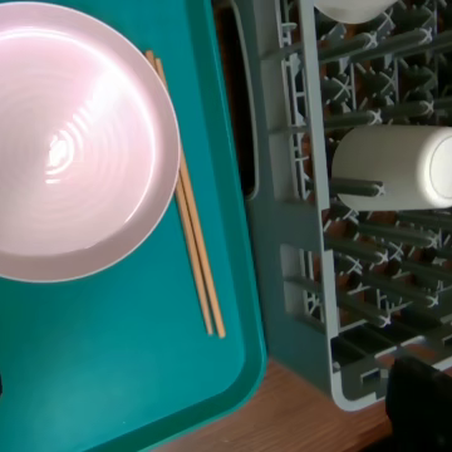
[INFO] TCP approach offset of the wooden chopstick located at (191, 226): 236 mm.
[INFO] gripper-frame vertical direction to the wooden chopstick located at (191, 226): Down.
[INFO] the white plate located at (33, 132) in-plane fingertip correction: Left by 113 mm, up by 7 mm.
